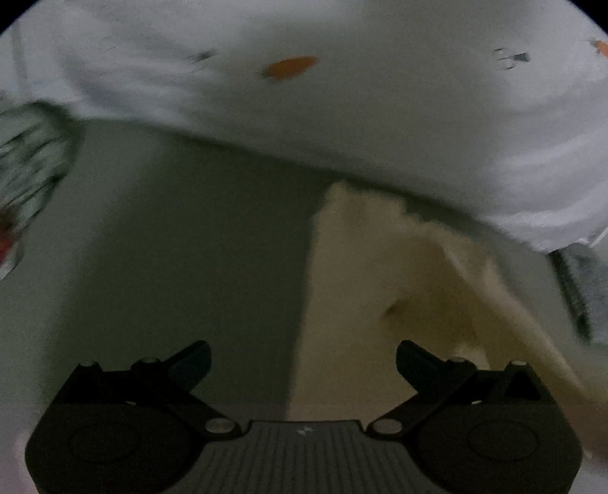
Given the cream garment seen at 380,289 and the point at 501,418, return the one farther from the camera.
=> The cream garment seen at 380,289 is the more distant one.
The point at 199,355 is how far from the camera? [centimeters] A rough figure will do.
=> Its depth is about 12 cm.
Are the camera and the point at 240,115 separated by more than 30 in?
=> no
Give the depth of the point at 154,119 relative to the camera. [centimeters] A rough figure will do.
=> 40 cm, roughly.
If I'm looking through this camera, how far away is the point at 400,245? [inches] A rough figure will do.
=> It's 15 in away.
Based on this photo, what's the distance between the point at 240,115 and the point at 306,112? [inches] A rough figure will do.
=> Roughly 4 in in a straight line.
